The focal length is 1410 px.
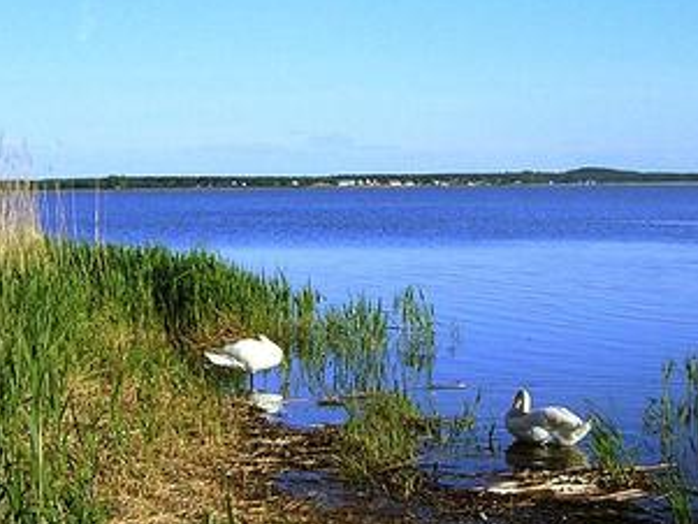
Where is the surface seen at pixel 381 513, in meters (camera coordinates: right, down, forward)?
(0.19, 1.49, 8.30)

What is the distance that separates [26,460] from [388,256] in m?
32.2

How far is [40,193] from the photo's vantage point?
13225 millimetres

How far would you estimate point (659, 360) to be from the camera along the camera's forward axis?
1549cm

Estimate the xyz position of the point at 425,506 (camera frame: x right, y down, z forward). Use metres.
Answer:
(0.47, 1.49, 8.53)

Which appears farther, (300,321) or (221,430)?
(300,321)

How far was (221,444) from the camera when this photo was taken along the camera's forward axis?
32.5 ft

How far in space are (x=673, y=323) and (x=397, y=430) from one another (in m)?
10.1

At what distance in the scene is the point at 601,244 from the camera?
138ft

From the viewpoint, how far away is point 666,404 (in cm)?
1106

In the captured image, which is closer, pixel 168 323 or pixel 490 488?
pixel 490 488

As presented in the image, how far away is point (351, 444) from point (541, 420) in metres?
1.45

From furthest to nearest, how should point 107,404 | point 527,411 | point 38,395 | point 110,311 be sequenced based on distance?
point 110,311
point 527,411
point 107,404
point 38,395

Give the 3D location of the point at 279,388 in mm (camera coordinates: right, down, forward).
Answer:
(-667, 1220, 13614)

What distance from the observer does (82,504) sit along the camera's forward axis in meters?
6.06

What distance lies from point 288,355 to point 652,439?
5.37 m

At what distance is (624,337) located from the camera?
1771 centimetres

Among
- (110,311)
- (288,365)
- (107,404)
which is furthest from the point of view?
(288,365)

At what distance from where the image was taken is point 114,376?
984 centimetres

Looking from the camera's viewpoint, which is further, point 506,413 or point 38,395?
point 506,413

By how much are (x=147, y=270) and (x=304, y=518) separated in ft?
26.6

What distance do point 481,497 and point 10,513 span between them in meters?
3.64

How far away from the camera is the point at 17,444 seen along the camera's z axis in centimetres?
643
